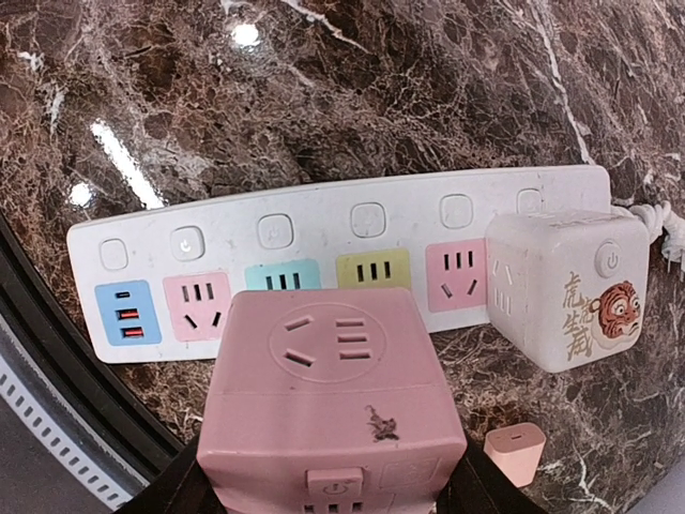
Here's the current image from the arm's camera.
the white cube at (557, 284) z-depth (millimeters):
110
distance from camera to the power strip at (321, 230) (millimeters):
163
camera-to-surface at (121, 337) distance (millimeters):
168
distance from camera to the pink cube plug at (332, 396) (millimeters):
78
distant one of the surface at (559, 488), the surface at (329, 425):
surface at (559, 488)
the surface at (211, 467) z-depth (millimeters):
67
